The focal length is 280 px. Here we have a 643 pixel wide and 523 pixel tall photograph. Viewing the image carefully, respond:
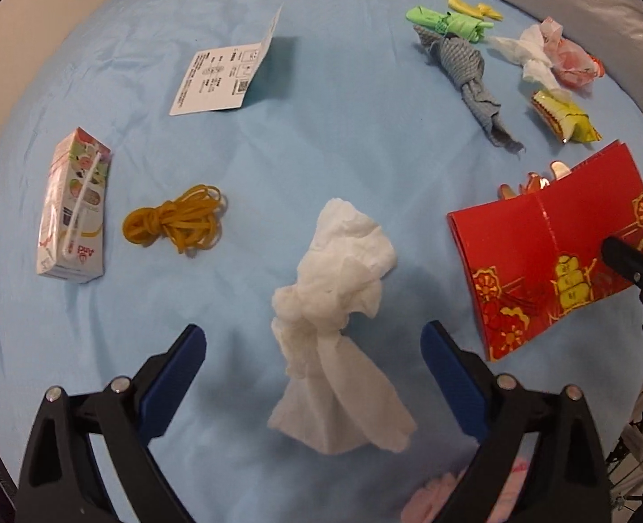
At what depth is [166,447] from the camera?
0.134m

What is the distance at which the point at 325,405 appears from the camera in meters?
0.119

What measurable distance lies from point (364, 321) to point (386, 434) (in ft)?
0.202

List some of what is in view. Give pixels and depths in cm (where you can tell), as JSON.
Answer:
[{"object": "crumpled white tissue", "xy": [334, 331], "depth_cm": 12.1}, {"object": "small drink carton", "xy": [73, 209]}, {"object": "red envelope", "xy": [549, 246], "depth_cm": 13.5}, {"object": "folded leaflet", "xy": [221, 73], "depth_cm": 19.0}]

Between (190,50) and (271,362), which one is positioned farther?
(190,50)

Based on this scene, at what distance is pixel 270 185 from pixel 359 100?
9.0 cm

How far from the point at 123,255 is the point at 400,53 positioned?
27.7 cm

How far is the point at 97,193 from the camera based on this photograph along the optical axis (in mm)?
165

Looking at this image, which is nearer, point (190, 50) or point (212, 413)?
point (212, 413)

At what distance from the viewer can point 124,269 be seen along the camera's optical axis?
0.529 ft

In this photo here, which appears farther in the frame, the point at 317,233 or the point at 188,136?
the point at 188,136

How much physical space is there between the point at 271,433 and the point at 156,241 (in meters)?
0.143

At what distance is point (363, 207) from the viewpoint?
15.4cm

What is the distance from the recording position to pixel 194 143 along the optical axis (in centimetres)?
17.6

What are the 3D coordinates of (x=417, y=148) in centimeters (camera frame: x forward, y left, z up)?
(15.9, -6.3, 7.2)

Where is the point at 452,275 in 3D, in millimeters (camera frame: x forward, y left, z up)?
(142, -74, -8)

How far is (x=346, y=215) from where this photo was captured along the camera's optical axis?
0.427 ft

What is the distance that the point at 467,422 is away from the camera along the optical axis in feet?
0.235
